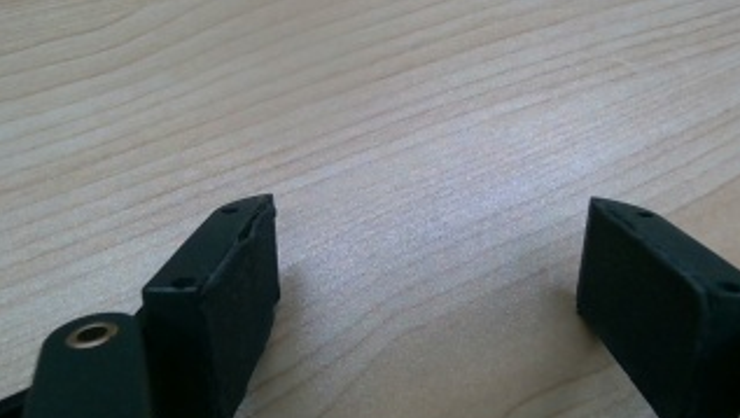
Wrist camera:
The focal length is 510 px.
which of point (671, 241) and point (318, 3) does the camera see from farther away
Point (318, 3)
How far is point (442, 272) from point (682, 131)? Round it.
7 centimetres
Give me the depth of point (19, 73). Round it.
14 centimetres
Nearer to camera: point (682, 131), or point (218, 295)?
Point (218, 295)
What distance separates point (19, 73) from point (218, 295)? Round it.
12 centimetres
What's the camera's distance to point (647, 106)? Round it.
13 centimetres
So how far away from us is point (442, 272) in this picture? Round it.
11 centimetres
